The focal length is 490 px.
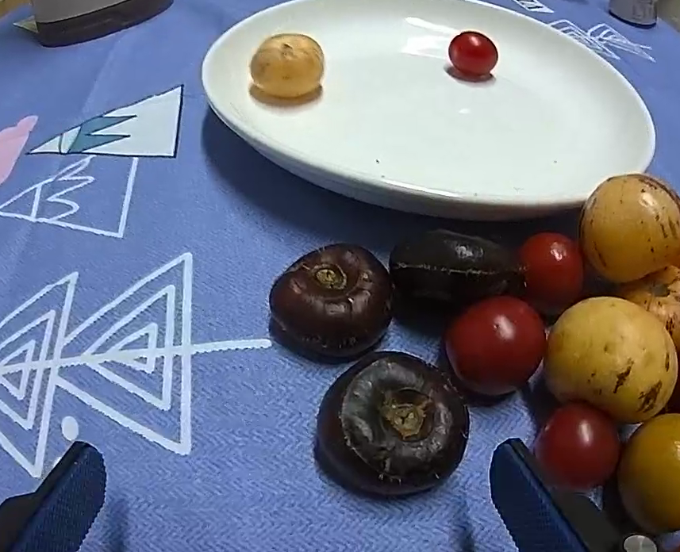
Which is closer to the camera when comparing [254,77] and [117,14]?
[254,77]

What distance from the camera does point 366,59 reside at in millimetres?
308

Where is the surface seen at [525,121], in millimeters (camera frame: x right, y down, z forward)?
(110, -91, 262)

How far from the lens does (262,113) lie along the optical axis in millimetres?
253

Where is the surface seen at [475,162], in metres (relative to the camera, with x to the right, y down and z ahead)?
(0.068, -0.056, 0.232)

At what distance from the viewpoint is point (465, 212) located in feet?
0.589

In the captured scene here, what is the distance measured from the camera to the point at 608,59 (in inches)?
14.41

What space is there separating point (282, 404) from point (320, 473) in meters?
0.027

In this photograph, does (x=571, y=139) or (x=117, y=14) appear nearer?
(x=571, y=139)

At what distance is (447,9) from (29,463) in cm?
38.5

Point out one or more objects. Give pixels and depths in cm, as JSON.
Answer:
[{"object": "small yellow fruit", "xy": [287, 64], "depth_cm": 24.8}, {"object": "cherry tomato", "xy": [473, 52], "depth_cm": 27.6}, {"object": "dark brown fruit", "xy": [393, 422], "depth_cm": 13.0}, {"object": "round table", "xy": [58, 261], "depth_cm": 19.6}, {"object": "white plate", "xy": [455, 165], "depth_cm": 23.0}]

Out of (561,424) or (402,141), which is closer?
(561,424)

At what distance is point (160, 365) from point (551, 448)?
0.434ft

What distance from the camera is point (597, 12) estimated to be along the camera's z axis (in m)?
0.473

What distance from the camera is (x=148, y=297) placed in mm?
183

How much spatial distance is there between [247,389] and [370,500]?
5.5cm

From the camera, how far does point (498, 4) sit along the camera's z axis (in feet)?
1.451

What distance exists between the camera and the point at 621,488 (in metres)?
0.119
